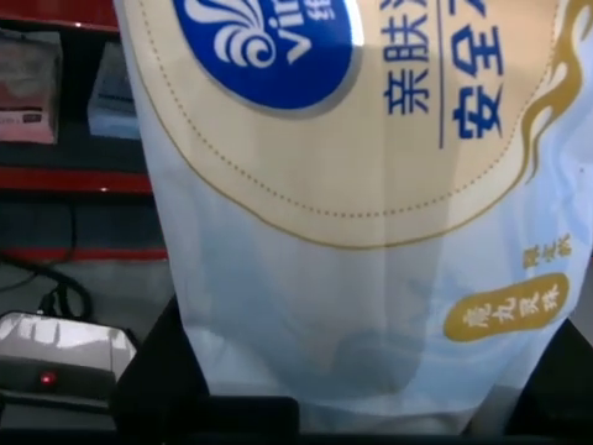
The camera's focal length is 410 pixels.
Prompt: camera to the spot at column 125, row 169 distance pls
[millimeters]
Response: 715

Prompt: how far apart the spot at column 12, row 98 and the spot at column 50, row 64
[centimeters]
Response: 9.1

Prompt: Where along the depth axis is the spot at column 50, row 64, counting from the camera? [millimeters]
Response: 712

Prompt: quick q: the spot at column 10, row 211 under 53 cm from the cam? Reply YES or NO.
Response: NO

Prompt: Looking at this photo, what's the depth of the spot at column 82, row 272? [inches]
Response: 44.1

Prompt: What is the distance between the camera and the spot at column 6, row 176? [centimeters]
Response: 70.5

